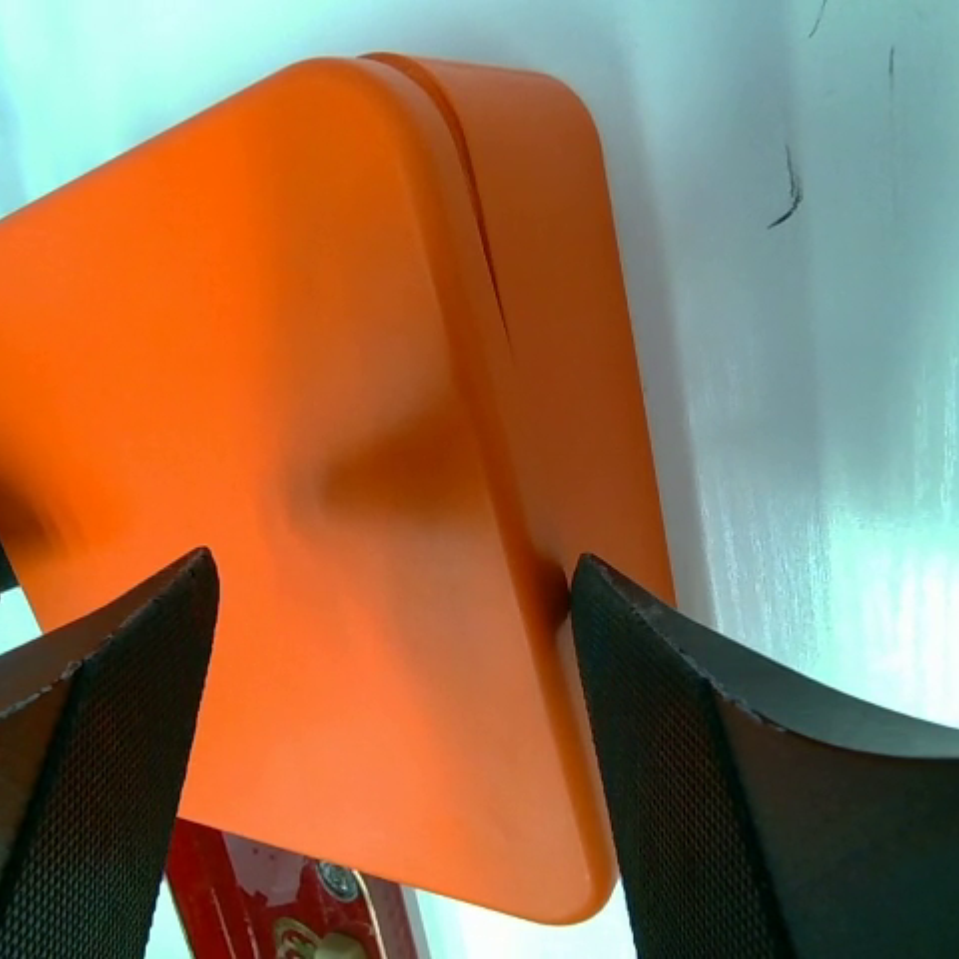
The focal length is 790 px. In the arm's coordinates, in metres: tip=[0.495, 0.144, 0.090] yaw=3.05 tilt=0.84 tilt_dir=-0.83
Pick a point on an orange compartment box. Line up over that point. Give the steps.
Orange compartment box: at (312, 338)
Where the gripper would land: (414, 561)
Offset right in the image ≈ -0.021 m
Offset up in the image ≈ 0.041 m
Image right, in the arm's axes = (cos(yaw), sin(yaw)) = (cos(3.05), sin(3.05)) = (-0.996, 0.091)
Image up, in the arm's axes = (-sin(yaw), cos(yaw)) = (-0.091, -0.996)
Move = offset right × image right + offset up × image up = -0.021 × (-0.996, 0.091) + 0.041 × (-0.091, -0.996) = (0.017, -0.043) m
Goal = tip + move = (0.495, 0.144) + (0.017, -0.043) = (0.512, 0.101) m
Length of the move = √(0.017² + (-0.043)²) = 0.046 m
Already lined up (within 0.02 m)? 0.046 ≥ 0.02, so no
